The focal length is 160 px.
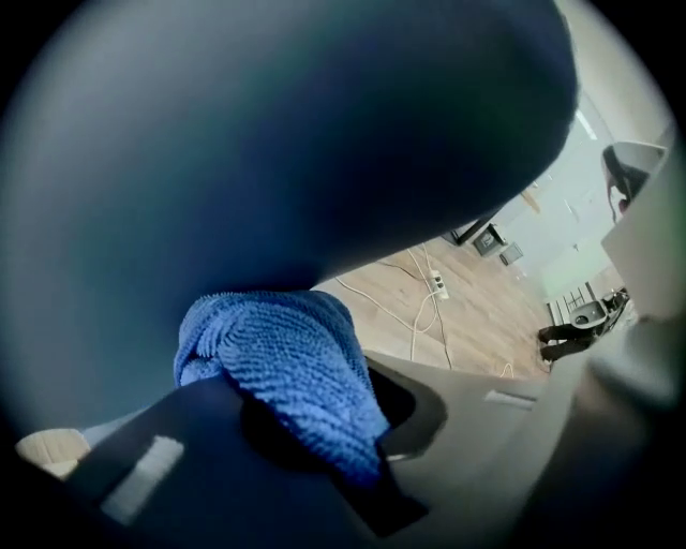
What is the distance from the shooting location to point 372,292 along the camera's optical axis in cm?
79.4

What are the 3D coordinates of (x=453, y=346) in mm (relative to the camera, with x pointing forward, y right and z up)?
(788, 673, -445)

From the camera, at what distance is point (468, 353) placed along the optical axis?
0.80 meters

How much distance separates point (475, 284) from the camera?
1.16 m

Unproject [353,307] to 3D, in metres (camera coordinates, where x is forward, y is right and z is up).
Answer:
(0.717, 0.061, -0.161)

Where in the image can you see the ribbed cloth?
(283,366)

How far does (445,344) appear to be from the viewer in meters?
0.78

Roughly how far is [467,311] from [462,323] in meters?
0.14

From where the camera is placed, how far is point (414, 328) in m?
0.77

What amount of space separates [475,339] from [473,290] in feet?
1.44

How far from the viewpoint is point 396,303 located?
80.5 centimetres

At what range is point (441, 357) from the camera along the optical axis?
730mm

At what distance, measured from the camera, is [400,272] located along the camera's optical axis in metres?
0.93
